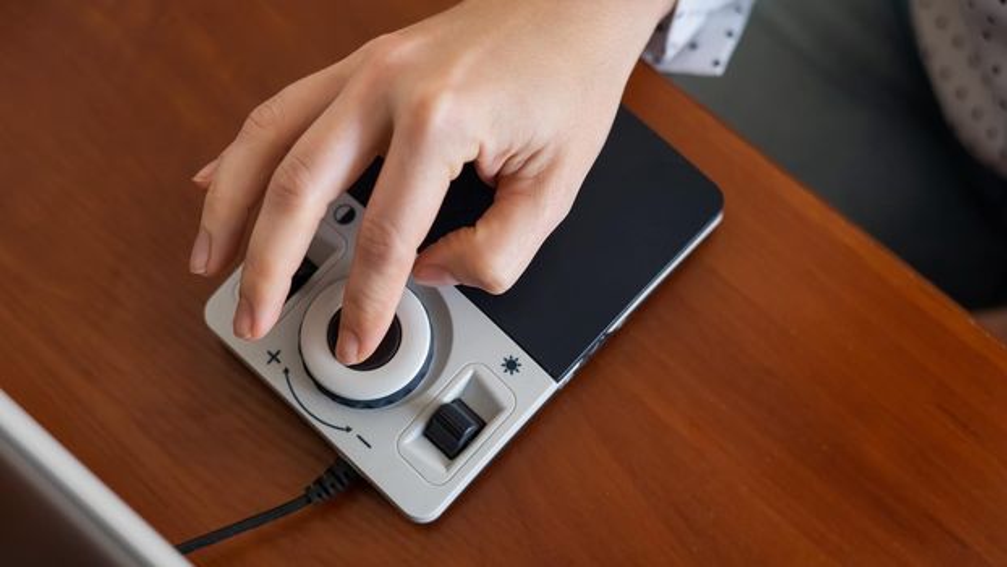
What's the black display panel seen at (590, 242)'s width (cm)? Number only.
9.5
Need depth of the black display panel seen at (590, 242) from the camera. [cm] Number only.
57.4
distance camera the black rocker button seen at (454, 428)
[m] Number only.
0.542
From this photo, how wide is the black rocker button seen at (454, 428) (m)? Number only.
0.016
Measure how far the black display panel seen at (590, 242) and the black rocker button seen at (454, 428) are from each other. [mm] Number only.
87
